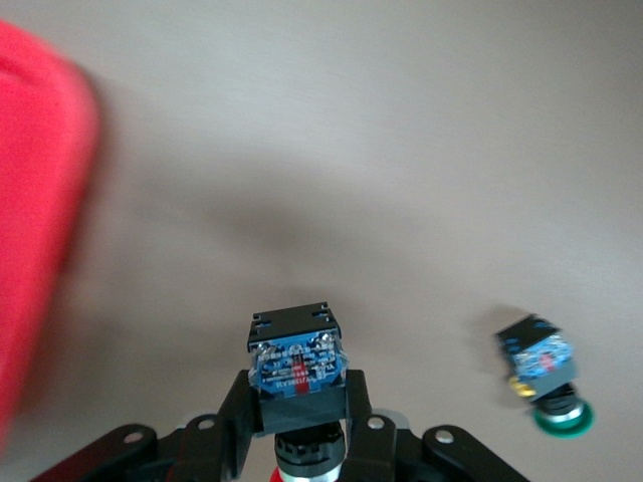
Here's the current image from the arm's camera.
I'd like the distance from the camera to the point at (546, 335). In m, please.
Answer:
Its depth is about 0.250 m.
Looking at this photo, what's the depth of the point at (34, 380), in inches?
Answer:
9.4 in, roughly.
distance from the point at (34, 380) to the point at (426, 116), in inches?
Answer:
11.3 in or so.
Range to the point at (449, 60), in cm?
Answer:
The point at (449, 60) sits about 21.9 cm away.
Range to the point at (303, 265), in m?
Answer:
That's 0.242 m.
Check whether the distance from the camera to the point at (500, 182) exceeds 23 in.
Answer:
Nope.
